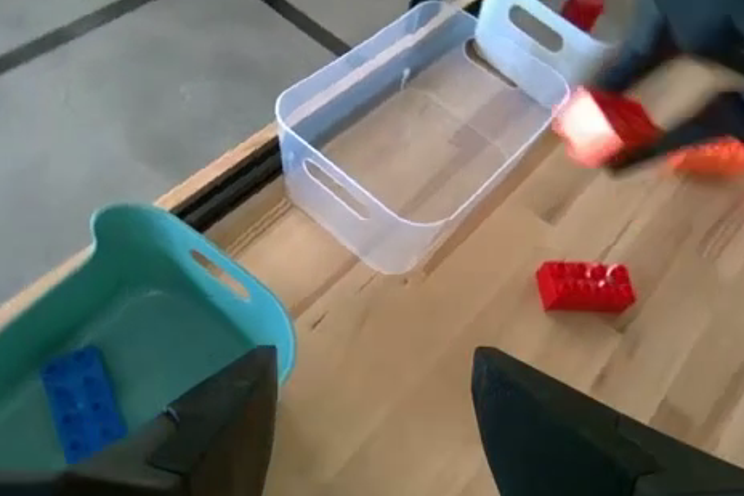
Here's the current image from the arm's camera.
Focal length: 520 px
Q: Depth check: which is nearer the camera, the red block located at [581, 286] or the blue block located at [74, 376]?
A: The blue block.
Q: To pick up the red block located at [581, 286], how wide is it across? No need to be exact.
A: I'd estimate 3 centimetres.
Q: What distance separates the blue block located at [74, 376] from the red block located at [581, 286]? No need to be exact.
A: About 34 centimetres.
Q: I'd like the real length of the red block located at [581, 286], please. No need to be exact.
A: That's around 7 centimetres.
